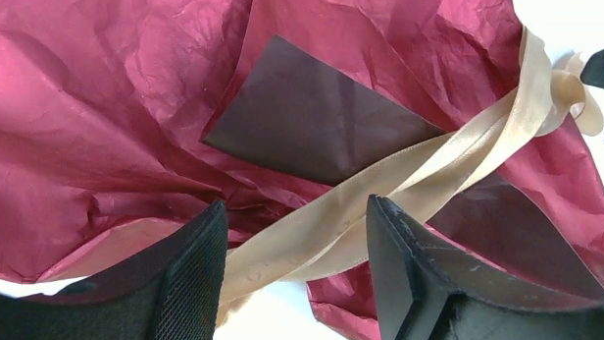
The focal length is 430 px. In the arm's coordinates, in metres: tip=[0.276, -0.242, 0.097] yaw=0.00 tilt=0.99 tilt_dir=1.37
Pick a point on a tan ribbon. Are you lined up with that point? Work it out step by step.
Tan ribbon: pixel (311, 246)
Where the gripper would land if lowered vertically: (273, 204)
Gap right in the picture ≈ 0.008 m
Gap up in the picture ≈ -0.015 m
Picture right, in the arm's axes = (cos(yaw), sin(yaw)) = (cos(0.00), sin(0.00)) = (1.000, 0.000)
Picture up, in the arm's axes = (-sin(yaw), cos(yaw)) = (0.000, 1.000)
Move = gap right · picture right + gap up · picture up = 0.008 · (1.000, 0.000) + (-0.015) · (0.000, 1.000) = (0.008, -0.015) m
Target = tip + move = (0.276, -0.242) + (0.008, -0.015) = (0.284, -0.257) m
Distance to move = √(0.008² + (-0.015)²) = 0.017 m
Lined up (within 0.02 m)? 0.017 < 0.02, so yes
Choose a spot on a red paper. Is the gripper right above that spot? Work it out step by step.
Red paper: pixel (65, 35)
Where the gripper would land if lowered vertically: (273, 204)
Gap right in the picture ≈ -0.081 m
Gap up in the picture ≈ 0.058 m
Picture right, in the arm's axes = (cos(yaw), sin(yaw)) = (cos(0.00), sin(0.00)) = (1.000, 0.000)
Picture up, in the arm's axes = (-sin(yaw), cos(yaw)) = (0.000, 1.000)
Move = gap right · picture right + gap up · picture up = -0.081 · (1.000, 0.000) + 0.058 · (0.000, 1.000) = (-0.081, 0.058) m
Target = tip + move = (0.276, -0.242) + (-0.081, 0.058) = (0.195, -0.184) m
Distance to move = √((-0.081)² + 0.058²) = 0.100 m
Lined up (within 0.02 m)? 0.100 ≥ 0.02, so no
